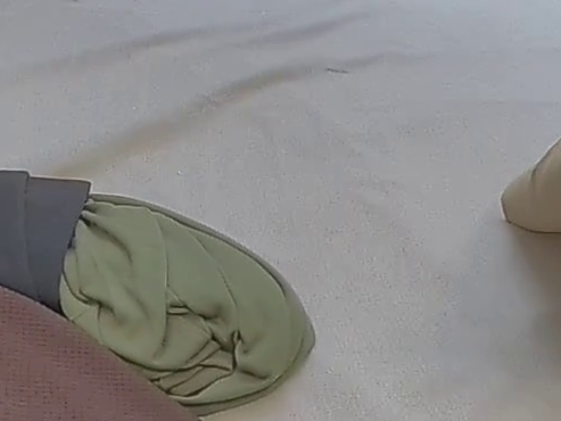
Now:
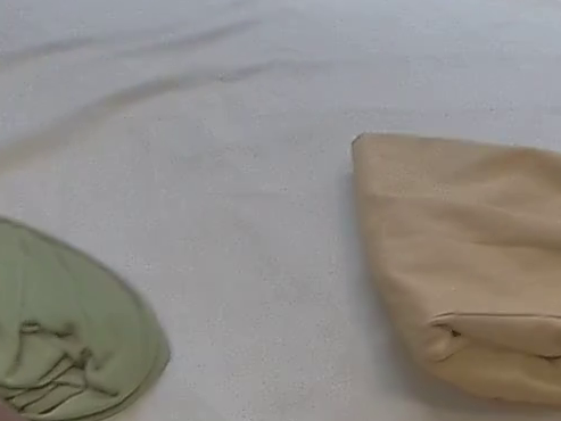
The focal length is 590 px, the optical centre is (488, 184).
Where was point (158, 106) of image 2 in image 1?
[275, 96]
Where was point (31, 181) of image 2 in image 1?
[156, 167]
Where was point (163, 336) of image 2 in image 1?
[306, 320]
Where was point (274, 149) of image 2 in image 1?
[394, 139]
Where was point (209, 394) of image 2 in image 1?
[357, 378]
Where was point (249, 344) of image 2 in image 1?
[392, 329]
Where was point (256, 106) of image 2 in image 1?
[371, 97]
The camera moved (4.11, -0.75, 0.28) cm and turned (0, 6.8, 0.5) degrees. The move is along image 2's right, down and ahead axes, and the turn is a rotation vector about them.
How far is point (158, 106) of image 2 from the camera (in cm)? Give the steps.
In image 1: (275, 96)
Lens distortion: too large to triangulate
Depth by eye ~ 48.1 cm
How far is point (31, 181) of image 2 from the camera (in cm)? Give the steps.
In image 1: (156, 167)
Lens distortion: too large to triangulate
Depth by eye ~ 34.6 cm
